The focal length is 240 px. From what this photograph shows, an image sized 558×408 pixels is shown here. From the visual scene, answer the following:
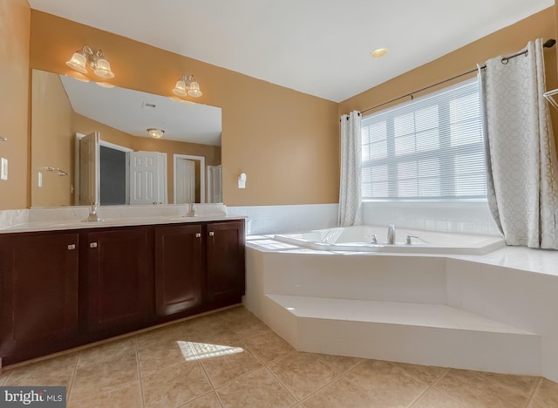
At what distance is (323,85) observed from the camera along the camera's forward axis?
306 cm

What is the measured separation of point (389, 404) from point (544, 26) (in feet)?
9.67

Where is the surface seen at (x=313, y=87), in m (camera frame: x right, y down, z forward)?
(0.45, -1.51, 3.11)

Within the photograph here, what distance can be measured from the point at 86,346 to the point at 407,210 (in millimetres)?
3200

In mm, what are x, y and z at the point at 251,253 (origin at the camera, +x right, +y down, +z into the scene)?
(-247, 443, 2156)

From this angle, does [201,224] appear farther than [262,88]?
No

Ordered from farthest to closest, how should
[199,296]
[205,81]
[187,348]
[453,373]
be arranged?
[205,81], [199,296], [187,348], [453,373]

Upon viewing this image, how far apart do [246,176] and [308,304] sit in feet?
5.15

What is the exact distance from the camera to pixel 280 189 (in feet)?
10.0

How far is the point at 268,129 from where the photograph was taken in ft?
9.65

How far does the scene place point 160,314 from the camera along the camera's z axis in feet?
6.06

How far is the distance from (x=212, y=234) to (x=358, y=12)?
7.06 feet

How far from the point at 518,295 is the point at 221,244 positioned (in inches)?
80.4

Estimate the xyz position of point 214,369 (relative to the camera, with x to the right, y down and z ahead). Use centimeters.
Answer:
(-38, 98, 142)

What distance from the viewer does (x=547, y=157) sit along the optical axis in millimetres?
1837

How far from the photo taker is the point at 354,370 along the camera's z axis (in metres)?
1.39

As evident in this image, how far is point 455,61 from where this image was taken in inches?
94.0

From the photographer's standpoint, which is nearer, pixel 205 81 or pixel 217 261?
pixel 217 261

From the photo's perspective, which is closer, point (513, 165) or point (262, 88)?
point (513, 165)

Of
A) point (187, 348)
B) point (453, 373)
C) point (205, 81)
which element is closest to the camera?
point (453, 373)

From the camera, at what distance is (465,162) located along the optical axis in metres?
2.38

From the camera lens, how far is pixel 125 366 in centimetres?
145

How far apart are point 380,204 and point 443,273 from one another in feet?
4.95
